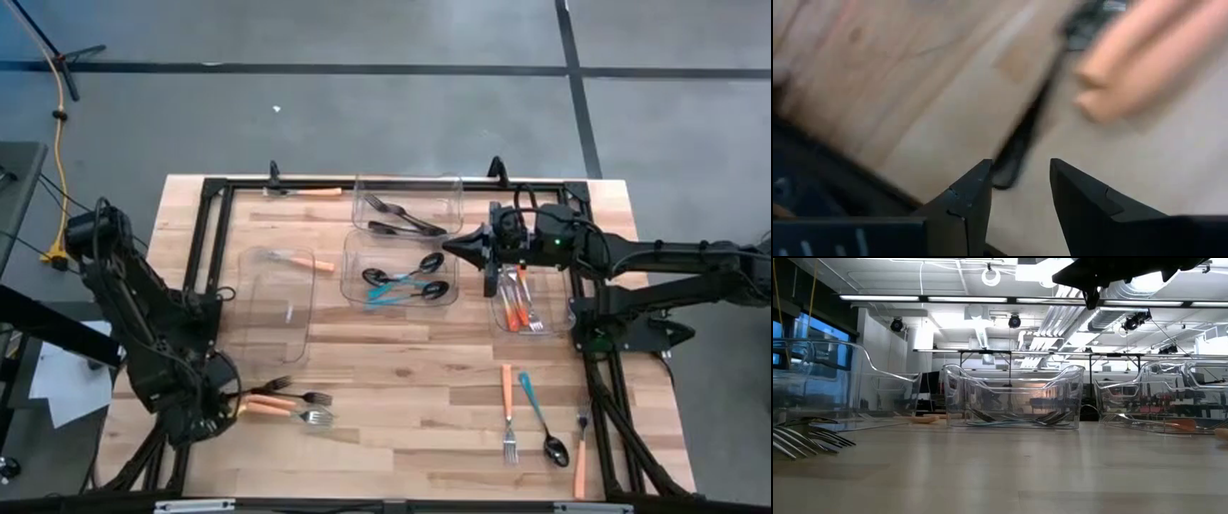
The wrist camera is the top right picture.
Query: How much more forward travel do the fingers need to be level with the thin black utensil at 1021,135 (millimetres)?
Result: approximately 19 mm
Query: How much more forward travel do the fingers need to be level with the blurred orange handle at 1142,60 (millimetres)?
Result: approximately 15 mm
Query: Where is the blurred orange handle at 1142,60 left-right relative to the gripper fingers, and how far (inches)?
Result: right 2.2 in
